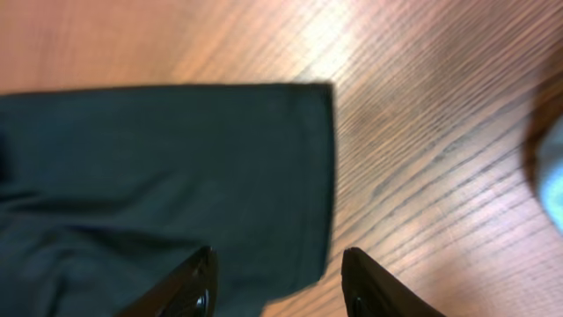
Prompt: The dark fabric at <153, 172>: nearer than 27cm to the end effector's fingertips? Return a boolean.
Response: True

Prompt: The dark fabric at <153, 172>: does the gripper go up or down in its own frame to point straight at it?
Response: Down

